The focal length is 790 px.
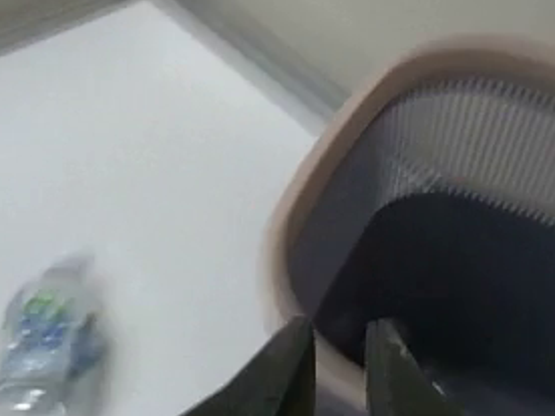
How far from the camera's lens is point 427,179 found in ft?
1.683

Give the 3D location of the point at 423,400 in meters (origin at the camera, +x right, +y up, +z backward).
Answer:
(0.019, -0.025, -0.099)

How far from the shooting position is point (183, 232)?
75.2 centimetres

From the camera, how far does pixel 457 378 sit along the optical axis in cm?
63.4

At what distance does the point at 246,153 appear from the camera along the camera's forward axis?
32.48 inches

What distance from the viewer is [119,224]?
2.481ft

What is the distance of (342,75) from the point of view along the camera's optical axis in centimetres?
85.7

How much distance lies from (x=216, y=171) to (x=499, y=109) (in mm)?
387

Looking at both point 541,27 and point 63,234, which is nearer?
point 541,27

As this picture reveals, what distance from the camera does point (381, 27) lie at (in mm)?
770

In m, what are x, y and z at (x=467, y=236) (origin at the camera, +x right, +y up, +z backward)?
(0.132, -0.020, -0.537)

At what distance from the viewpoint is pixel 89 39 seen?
3.080 feet

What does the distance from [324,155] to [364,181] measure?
0.064 m

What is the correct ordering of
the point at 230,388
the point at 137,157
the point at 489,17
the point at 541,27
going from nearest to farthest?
the point at 230,388
the point at 541,27
the point at 489,17
the point at 137,157

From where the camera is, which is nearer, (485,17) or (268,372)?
(268,372)

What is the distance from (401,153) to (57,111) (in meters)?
0.487

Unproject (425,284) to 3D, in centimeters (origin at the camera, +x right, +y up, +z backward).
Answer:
(11.0, -5.6, -57.5)

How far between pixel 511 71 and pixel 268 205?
0.362 m

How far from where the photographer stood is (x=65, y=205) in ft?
2.525

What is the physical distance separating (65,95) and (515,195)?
0.538 meters

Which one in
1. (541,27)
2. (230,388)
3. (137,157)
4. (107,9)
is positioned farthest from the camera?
(107,9)

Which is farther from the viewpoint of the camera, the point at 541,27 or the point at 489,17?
the point at 489,17

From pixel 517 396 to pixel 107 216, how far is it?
407 mm
